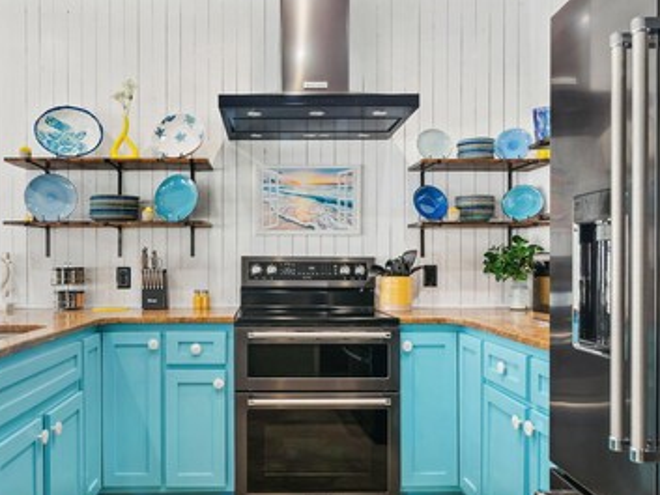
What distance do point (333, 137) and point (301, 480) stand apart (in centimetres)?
181

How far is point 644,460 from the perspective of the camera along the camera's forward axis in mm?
948

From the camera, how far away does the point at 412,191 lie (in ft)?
11.1

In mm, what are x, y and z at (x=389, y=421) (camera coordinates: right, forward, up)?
(262, 2651, -788)

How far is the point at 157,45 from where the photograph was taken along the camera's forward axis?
3.23 metres

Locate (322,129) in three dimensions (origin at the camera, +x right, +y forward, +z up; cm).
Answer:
(-5, 316, 63)

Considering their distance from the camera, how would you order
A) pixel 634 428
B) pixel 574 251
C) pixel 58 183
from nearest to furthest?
pixel 634 428 < pixel 574 251 < pixel 58 183

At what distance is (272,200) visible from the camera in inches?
129

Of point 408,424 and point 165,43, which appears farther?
point 165,43

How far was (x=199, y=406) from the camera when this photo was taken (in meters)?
2.63

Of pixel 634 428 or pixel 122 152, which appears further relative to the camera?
pixel 122 152

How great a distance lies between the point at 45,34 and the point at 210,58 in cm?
94

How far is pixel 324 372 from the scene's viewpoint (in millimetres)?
2618

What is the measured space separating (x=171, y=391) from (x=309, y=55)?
1.76 m

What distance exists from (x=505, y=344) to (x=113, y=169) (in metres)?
2.24

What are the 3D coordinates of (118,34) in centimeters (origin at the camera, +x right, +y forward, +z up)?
(-120, 321, 120)

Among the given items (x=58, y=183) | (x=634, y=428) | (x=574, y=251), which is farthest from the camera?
(x=58, y=183)

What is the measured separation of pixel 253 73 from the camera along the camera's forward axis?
10.8 feet

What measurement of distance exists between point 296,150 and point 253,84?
45 centimetres

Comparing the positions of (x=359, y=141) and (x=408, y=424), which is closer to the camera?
(x=408, y=424)

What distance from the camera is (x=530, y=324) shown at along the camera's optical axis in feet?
8.25

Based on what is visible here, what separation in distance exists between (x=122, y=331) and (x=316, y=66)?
62.5 inches

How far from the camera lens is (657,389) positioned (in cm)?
97
